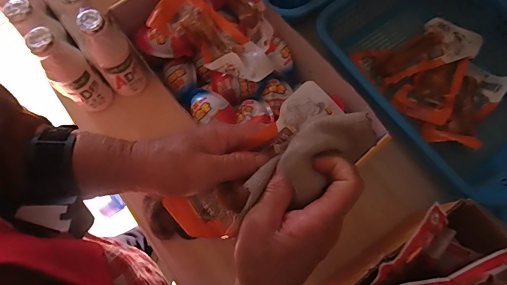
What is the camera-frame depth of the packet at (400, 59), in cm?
54.2
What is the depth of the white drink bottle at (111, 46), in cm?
45.8
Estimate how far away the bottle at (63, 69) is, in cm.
44.7
